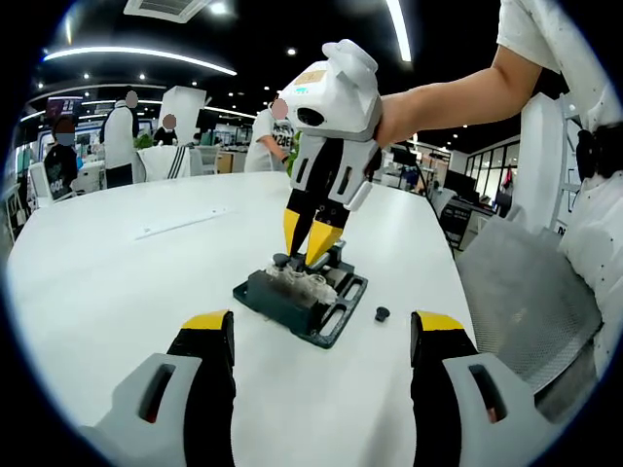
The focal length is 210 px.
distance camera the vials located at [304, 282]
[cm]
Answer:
21.2 centimetres from the camera.
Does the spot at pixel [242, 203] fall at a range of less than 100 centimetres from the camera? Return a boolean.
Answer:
true
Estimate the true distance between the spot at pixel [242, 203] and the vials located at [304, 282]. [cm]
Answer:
Looks like 49.4 centimetres.
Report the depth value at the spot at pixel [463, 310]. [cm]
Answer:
Around 27.0 centimetres.
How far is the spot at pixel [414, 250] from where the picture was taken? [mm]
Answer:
Roughly 499 millimetres from the viewpoint.
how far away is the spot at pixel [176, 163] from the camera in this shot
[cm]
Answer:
87.3 centimetres.
